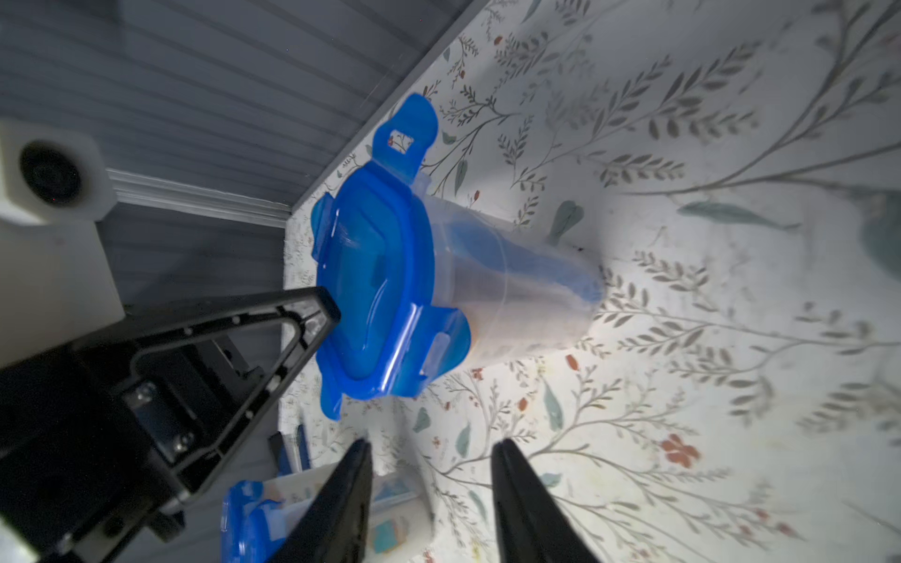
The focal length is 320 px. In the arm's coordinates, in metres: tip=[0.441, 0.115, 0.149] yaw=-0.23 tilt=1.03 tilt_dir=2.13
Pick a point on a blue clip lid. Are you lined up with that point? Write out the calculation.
Blue clip lid: pixel (399, 341)
Spot straight below the gripper: (621, 401)
Error right in the picture ≈ -0.008 m
Error up in the picture ≈ 0.032 m
Picture right, in the arm's axes = (cos(yaw), sin(yaw)) = (cos(-0.23), sin(-0.23)) = (0.974, -0.228)
Picture up, in the arm's axes = (-sin(yaw), cos(yaw)) = (0.228, 0.974)
Move = error right * picture right + error up * picture up = -0.008 * (0.974, -0.228) + 0.032 * (0.228, 0.974) = (0.000, 0.033) m
New position = tip + move = (0.441, 0.115) + (0.000, 0.033) = (0.441, 0.148) m
Length of the move = sqrt(0.000^2 + 0.033^2) = 0.033 m
Lined up (within 0.02 m)? 0.033 >= 0.02, so no
